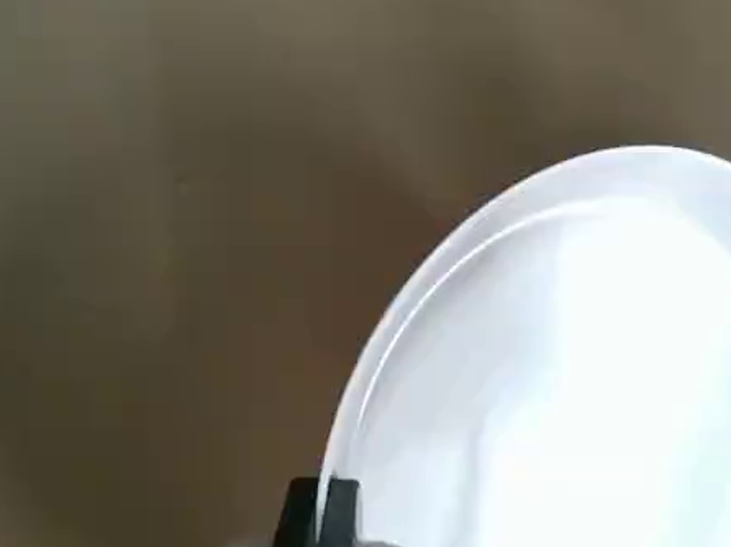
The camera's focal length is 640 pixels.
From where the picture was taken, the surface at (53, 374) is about 195 mm away.
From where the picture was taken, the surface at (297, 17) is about 227 mm away.
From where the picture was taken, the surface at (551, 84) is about 272 mm away.
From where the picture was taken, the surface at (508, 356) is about 172 mm away.
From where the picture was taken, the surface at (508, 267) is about 168 mm away.
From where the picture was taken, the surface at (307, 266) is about 228 mm away.
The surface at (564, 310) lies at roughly 177 mm from the camera.
